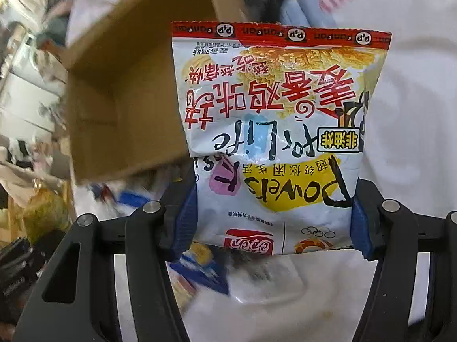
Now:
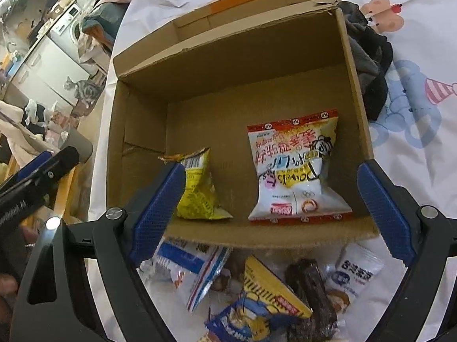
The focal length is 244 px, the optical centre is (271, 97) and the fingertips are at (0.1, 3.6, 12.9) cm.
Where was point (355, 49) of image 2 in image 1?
out of view
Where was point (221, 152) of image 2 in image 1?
[156, 105]
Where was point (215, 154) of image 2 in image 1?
[152, 109]
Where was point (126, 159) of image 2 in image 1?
[85, 134]
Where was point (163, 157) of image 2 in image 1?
[116, 127]
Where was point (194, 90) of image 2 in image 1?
[127, 61]
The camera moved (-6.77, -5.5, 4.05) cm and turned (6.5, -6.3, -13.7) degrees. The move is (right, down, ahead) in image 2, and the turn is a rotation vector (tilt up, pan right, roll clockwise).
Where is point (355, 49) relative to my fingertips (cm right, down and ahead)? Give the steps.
Match in image 1: out of view, so can't triangulate
Depth by eye ~ 27.0 cm
Right of the camera ~ 9.9 cm
Down from the camera ~ -5.6 cm
From the fingertips = (right, down, depth) - fingertips = (9.9, -5.6, 27.0) - (0.1, 3.6, 12.9) = (9.8, -9.2, 14.1) cm
Is that point where the fingertips would close? no
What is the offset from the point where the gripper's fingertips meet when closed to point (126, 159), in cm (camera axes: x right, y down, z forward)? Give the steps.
Match in image 1: (85, 134)
Lens distortion: too large to triangulate
Depth by eye ~ 26.1 cm
Right of the camera ~ -18.2 cm
Down from the camera ~ 7.8 cm
From the fingertips = (right, down, depth) - fingertips = (-18.2, 7.8, 26.1) - (0.1, 3.6, 12.9) = (-18.3, 4.2, 13.2) cm
Is that point where the fingertips would close? no
